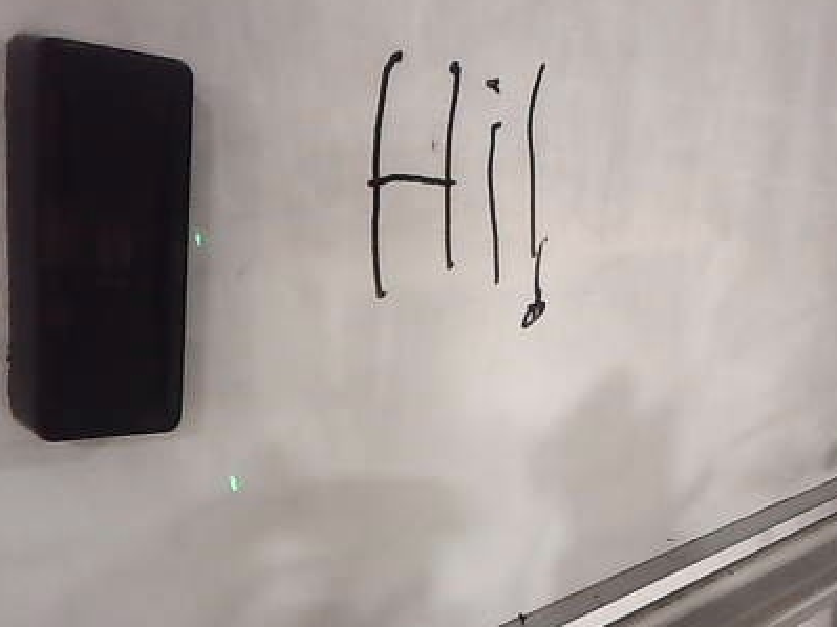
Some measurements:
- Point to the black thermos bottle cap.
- I can't see the black thermos bottle cap here.
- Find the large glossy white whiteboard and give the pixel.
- <710, 214>
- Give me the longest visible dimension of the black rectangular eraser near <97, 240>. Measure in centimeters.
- approximately 12.5 cm
